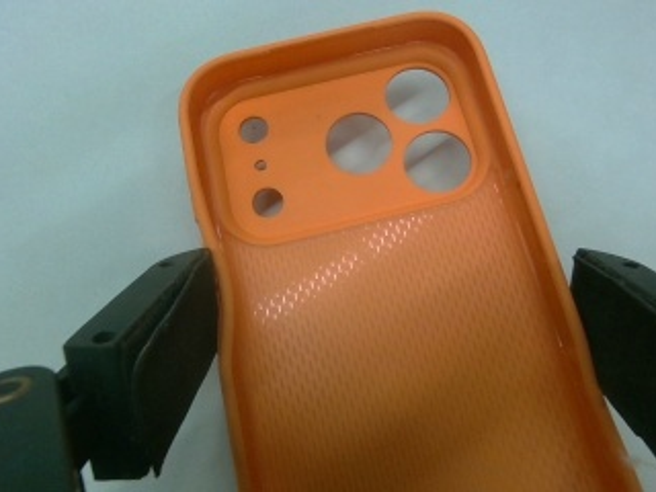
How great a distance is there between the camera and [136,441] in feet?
0.208

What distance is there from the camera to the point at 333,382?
87mm

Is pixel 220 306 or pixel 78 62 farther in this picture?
pixel 78 62

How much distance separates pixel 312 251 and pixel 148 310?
3.6 centimetres

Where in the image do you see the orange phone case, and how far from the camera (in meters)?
[386,277], 0.091 meters

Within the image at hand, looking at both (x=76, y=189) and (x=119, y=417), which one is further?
(x=76, y=189)

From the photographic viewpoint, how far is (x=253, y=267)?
0.308 ft

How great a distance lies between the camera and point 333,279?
9.2cm

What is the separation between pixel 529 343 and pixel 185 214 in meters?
0.090

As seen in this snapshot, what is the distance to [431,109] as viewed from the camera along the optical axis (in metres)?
0.107

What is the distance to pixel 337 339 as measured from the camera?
0.292ft

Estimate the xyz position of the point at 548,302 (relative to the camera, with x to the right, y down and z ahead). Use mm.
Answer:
(44, 11, 86)

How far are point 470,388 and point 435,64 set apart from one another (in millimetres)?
71

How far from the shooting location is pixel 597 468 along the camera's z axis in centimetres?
7.8

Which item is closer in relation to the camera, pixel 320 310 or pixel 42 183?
pixel 320 310

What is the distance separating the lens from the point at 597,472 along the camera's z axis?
7.8cm

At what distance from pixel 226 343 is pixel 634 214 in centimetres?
11.4

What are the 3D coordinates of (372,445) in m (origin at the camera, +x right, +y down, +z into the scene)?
(0.008, 0.038, 0.083)
